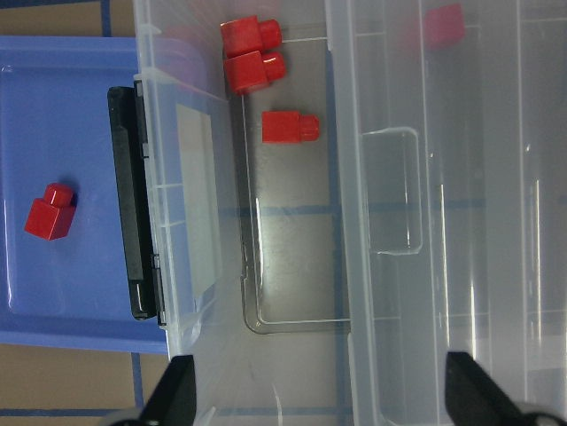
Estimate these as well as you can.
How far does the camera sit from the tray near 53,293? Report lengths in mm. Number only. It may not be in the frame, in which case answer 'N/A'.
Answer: 479
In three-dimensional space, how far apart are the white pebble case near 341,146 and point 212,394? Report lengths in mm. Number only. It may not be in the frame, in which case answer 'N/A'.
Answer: N/A
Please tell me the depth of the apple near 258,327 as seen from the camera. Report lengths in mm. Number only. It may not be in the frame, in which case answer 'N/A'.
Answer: N/A
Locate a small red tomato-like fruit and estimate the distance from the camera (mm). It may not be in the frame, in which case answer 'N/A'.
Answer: N/A
